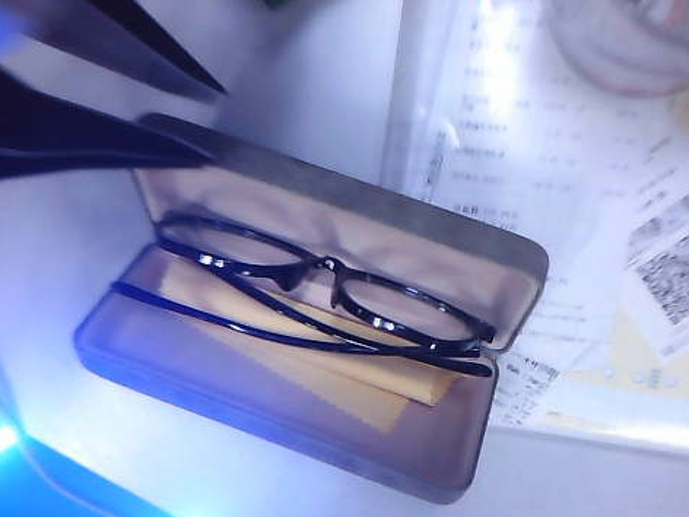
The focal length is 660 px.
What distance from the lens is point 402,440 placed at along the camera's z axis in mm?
257

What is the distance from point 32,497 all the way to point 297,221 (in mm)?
200

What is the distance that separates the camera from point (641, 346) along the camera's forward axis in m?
0.27

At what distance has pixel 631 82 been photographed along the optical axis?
261 mm

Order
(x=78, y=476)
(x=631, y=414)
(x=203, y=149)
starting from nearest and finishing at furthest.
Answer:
1. (x=203, y=149)
2. (x=631, y=414)
3. (x=78, y=476)

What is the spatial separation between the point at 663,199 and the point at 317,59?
0.15 meters

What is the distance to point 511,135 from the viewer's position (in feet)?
0.89

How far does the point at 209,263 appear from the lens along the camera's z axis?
28.5cm

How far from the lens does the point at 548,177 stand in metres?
0.27

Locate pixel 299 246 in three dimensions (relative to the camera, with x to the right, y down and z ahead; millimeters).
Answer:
(-19, -5, 284)

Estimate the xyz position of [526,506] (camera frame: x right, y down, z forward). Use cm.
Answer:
(8.4, 11.4, 29.9)

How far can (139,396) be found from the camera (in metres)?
0.32

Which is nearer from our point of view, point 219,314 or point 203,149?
point 203,149

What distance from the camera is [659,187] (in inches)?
10.41

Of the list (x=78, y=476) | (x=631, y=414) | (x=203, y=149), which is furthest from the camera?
(x=78, y=476)

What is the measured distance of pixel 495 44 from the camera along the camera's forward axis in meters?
0.27

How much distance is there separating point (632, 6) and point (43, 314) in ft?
0.94

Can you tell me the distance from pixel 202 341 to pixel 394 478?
0.314 ft

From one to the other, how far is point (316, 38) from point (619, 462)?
22.8 cm

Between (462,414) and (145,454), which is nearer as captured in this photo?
(462,414)

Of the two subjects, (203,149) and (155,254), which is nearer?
(203,149)

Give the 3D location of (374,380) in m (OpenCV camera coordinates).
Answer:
(0.012, 0.050, 0.269)

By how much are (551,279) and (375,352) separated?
0.264 feet
